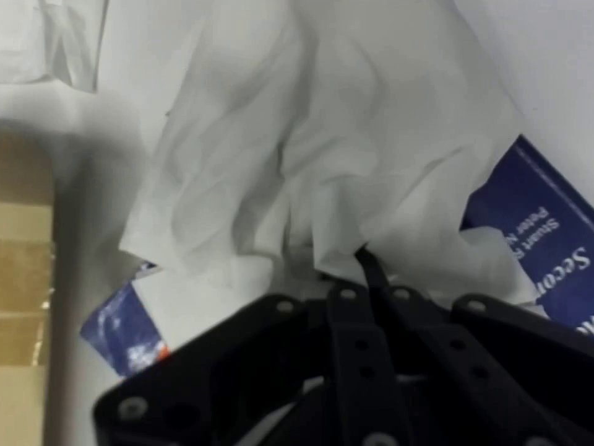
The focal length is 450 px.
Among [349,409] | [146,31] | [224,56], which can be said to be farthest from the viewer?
[146,31]

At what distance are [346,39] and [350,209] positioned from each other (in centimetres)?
5.6

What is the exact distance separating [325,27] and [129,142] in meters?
0.115

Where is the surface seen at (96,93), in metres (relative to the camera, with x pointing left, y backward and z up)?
(0.097, -0.214, 0.063)

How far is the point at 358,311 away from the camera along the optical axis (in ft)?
0.393

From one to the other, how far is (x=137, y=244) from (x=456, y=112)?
11.5 cm

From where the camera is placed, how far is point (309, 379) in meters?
0.128

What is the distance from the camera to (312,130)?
150mm

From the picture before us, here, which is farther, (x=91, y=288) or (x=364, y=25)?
(x=91, y=288)

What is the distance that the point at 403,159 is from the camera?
0.496ft

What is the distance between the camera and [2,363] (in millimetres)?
161

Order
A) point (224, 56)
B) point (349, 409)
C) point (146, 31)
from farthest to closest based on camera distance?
point (146, 31), point (224, 56), point (349, 409)

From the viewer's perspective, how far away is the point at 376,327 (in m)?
0.105

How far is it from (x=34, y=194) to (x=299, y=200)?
0.097m

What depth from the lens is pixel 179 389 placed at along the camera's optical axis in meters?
0.089

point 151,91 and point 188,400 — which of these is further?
point 151,91

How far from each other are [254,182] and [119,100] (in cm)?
10.8

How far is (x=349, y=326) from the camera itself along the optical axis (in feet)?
0.347

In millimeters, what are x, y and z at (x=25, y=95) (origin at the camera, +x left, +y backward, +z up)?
(133, -214, 62)

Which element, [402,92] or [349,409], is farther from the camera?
[402,92]

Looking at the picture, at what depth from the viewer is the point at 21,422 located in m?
0.165

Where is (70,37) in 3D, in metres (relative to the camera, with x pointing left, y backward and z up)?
(0.108, -0.211, 0.089)
